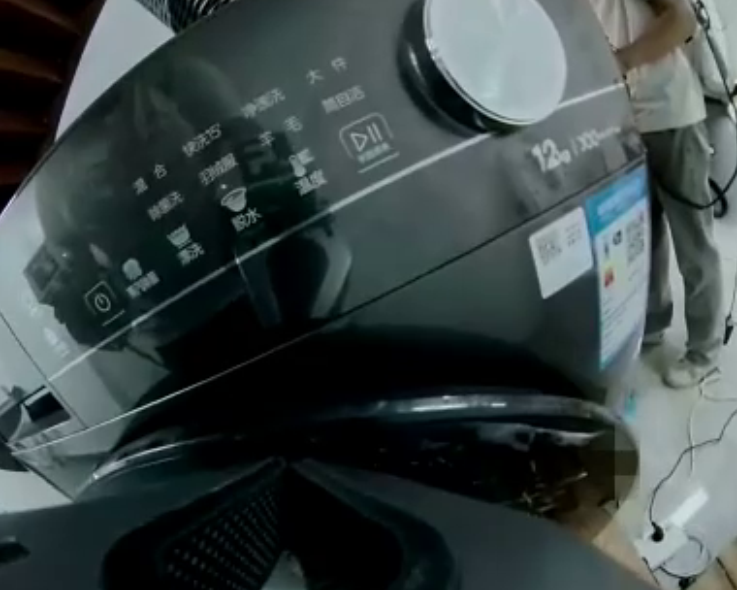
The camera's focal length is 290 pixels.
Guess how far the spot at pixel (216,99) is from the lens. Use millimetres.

Somewhere near 88 mm.

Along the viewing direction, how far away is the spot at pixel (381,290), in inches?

The spot at pixel (381,290) sits about 4.9 in away.

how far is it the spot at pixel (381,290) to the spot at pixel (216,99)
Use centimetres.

I'd say 10.0 cm.

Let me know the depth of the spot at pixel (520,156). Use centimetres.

Around 12.0 cm.

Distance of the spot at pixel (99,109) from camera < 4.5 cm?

No.

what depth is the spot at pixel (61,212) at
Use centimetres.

The camera is 8.3 cm from the spot at pixel (61,212).

